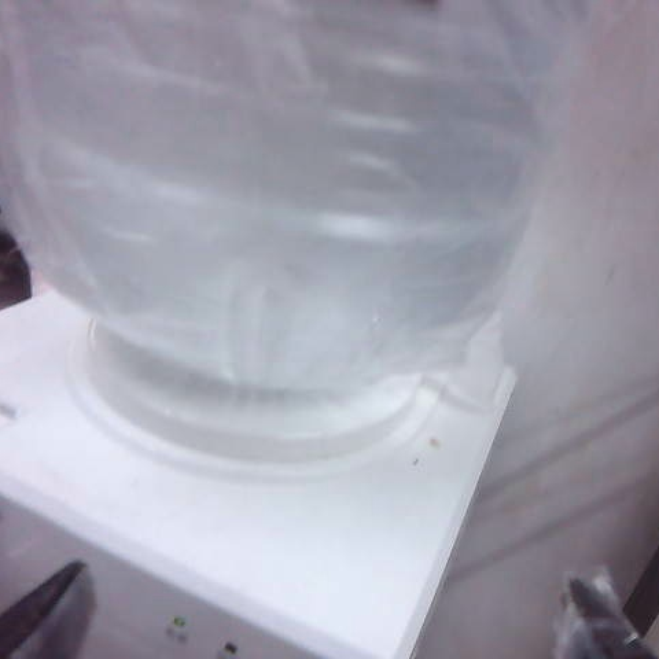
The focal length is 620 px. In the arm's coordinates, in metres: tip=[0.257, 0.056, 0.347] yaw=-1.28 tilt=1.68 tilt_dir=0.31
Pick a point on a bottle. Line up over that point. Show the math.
Bottle: pixel (264, 192)
Spot straight below the gripper: below the image
Offset right in the image ≈ -0.038 m
Offset up in the image ≈ 0.140 m
Image right, in the arm's axes = (cos(yaw), sin(yaw)) = (cos(-1.28), sin(-1.28)) = (0.287, -0.958)
Image up, in the arm's axes = (-sin(yaw), cos(yaw)) = (0.958, 0.287)
Move = offset right × image right + offset up × image up = -0.038 × (0.287, -0.958) + 0.140 × (0.958, 0.287) = (0.123, 0.077) m
Target = tip + move = (0.257, 0.056) + (0.123, 0.077) = (0.380, 0.133) m
Length of the move = √(0.123² + 0.077²) = 0.145 m
Already lined up (within 0.02 m)? 0.145 ≥ 0.02, so no
